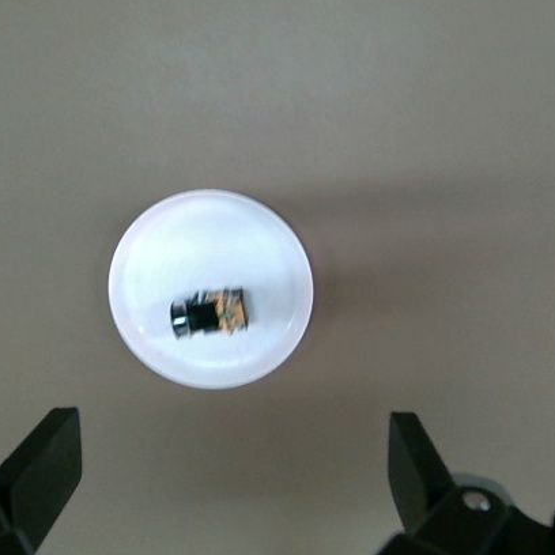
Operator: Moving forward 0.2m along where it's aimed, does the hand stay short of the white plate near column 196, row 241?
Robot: Yes.
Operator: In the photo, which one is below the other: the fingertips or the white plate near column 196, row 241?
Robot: In the photo, the fingertips are below the white plate near column 196, row 241.
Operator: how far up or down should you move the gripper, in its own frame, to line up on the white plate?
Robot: It's 0.015m up.
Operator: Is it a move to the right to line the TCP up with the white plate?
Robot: No.
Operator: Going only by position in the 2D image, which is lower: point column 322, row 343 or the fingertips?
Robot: In the 2D image, the fingertips appear lower than point column 322, row 343.
